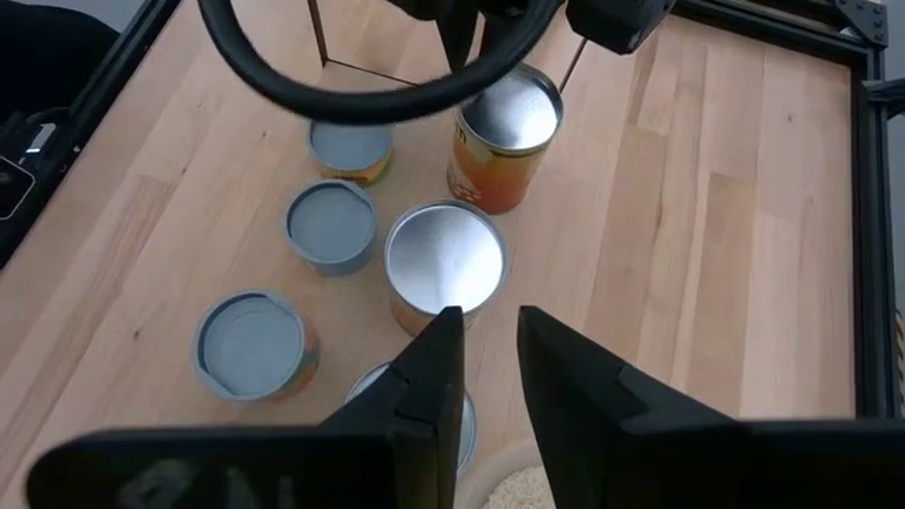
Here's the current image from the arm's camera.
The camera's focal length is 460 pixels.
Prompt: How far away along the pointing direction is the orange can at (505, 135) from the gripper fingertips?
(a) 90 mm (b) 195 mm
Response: (b) 195 mm

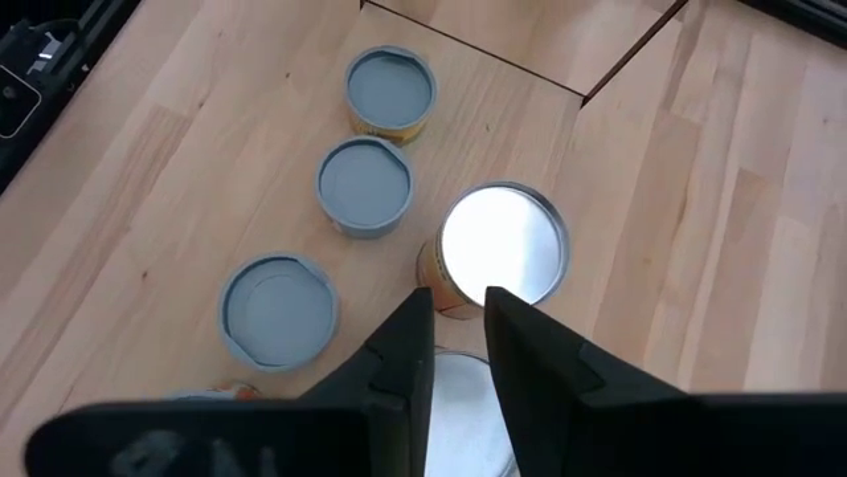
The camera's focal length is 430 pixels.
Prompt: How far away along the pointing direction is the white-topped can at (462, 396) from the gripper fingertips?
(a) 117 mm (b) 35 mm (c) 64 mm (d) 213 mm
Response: (c) 64 mm

